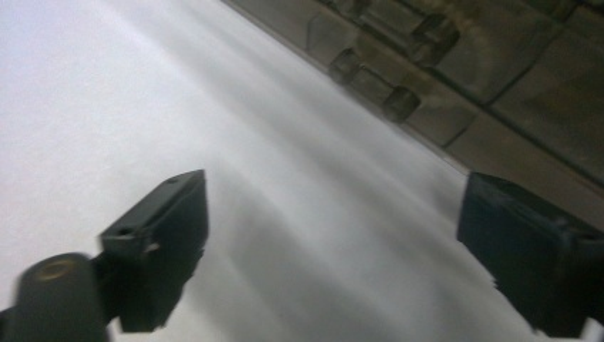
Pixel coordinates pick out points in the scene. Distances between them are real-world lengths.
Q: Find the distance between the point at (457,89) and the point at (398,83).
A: 2.2cm.
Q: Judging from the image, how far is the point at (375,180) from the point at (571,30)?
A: 7.3cm.
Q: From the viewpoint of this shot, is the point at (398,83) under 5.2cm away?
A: No.
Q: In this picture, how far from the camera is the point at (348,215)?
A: 12.0cm.
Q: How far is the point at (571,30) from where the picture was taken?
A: 6.6cm.
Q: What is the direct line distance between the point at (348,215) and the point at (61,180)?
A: 11.4cm.
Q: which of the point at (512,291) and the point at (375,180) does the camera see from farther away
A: The point at (375,180).
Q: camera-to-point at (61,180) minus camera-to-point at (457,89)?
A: 2.6cm.
